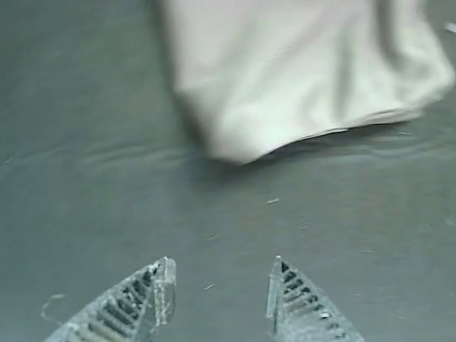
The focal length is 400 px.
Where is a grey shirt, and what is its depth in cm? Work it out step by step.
Pixel: (297, 72)
Opposite edges: (172, 81), (454, 81)
Span in pixels = 454 - 172 = 282 px
Real span ≈ 21.4 cm
Distance from the camera = focal length × real span / span in pixels = 400 × 21.4 / 282 = 30.4 cm
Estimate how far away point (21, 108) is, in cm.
27.5
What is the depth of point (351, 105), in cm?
29.9
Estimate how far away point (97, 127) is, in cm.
28.1
